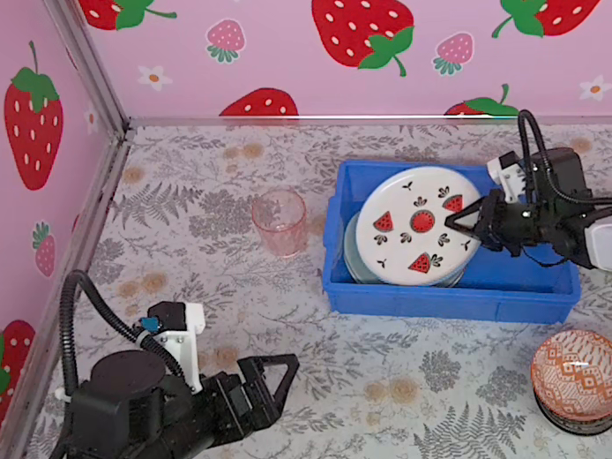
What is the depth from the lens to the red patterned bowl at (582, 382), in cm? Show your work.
Edges: (582, 330), (582, 435)
Actual size ≈ 12.8 cm
Size in the image = 435 - 330 = 105 px
Focal length ≈ 640 px
Depth = focal length · actual size / size in the image = 640 · 12.8 / 105 = 78.0 cm
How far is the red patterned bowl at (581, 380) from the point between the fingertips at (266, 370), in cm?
40.9
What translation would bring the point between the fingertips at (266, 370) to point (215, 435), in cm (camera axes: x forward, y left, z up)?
-10.0, 2.9, -3.3
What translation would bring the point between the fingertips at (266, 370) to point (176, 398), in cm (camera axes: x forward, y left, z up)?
-10.1, 6.5, 0.3
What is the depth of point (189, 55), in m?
1.162
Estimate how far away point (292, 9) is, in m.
1.095
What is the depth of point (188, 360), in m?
0.622
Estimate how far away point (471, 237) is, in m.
0.940
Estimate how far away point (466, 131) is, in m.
1.234
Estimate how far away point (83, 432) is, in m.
0.497
